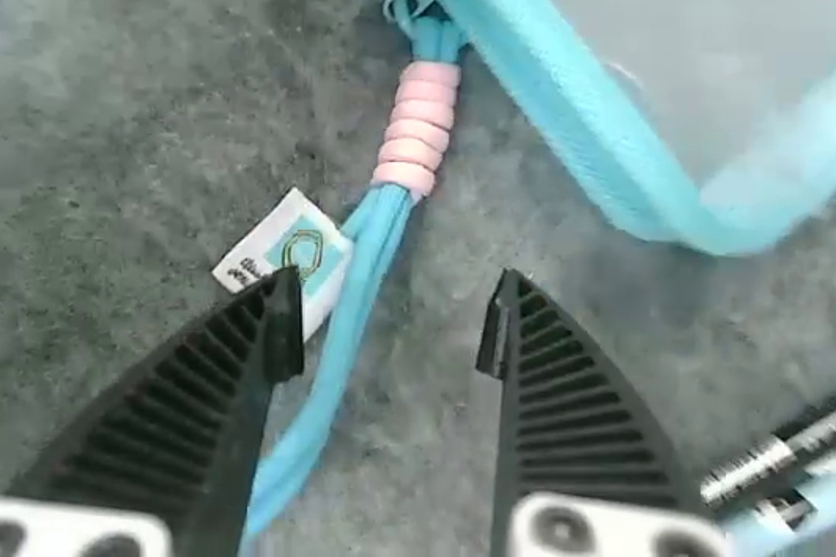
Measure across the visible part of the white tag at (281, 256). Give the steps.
Real size ≈ 2.7 cm
Endpoints: (254, 229), (332, 307)
Apparent size = √((332 − 254)² + (307 − 229)²) = 110 px
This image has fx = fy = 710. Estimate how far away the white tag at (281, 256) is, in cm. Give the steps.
Distance = focal length × real size ÷ apparent size = 710 × 2.7 ÷ 110 = 17.4 cm
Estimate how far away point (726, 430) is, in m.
0.18
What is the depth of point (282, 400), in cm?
17.4
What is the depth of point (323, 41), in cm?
17.4
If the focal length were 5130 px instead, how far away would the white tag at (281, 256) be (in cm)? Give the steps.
Distance = focal length × real size ÷ apparent size = 5130 × 2.7 ÷ 110 = 125.9 cm
